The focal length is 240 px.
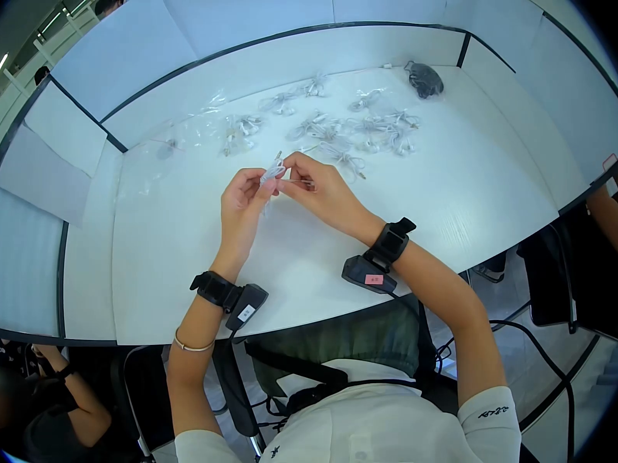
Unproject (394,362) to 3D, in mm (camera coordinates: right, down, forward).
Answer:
(158, 235, 363)

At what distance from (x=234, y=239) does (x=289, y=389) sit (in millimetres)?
302

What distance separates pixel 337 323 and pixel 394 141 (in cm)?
34.6

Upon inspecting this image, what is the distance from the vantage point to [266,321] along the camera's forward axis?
31.6 centimetres

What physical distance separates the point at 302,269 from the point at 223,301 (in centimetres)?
11.8

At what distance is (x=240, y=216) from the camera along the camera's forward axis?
0.269 meters

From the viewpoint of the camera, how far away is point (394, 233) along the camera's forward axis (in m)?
0.272

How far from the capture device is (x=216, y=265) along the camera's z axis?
275mm

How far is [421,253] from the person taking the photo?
27.0cm

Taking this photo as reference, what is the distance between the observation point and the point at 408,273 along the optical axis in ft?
0.906

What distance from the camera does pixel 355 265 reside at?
0.914ft

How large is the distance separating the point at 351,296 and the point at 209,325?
0.196 metres

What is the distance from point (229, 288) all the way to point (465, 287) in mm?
310

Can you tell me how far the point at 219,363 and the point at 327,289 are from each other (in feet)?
0.752

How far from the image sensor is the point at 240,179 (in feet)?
0.948

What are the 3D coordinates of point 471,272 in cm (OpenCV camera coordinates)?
(68.6, 17.1, 81.7)

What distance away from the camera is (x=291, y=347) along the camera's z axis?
41.9 cm

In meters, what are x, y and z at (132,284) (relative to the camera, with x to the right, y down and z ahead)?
(-0.344, 0.106, 0.362)
